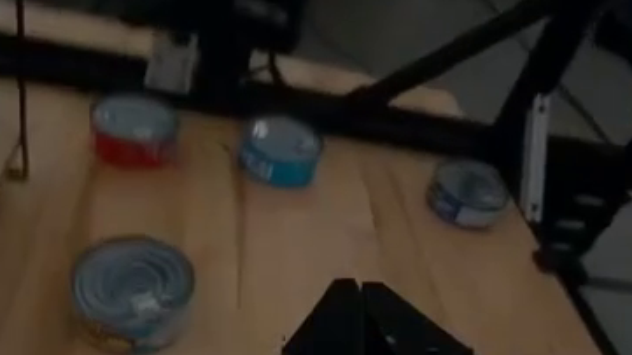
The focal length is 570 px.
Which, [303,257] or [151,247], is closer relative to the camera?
[151,247]

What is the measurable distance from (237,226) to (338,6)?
328.0 centimetres

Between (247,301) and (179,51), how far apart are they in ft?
1.187

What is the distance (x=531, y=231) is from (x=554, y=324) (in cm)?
14.2

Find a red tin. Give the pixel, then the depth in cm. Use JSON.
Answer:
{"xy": [133, 130], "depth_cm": 53.7}

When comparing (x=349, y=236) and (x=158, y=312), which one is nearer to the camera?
(x=158, y=312)

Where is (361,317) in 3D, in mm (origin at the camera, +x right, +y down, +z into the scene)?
(7, 22, 86)

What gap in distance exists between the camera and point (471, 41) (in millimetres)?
637

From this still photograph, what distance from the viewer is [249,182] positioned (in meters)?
0.569

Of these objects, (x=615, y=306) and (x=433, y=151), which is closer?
(x=433, y=151)

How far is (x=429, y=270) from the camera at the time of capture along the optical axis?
0.535 m

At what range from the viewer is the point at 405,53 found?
326.0cm

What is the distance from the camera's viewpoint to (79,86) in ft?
2.030

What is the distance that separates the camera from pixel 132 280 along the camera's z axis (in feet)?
1.283

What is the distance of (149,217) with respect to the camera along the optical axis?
1.614 ft

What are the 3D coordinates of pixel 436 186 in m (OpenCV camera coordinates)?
(0.130, 0.010, 0.613)

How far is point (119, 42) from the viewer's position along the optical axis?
0.715 m

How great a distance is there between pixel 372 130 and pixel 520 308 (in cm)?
27.3
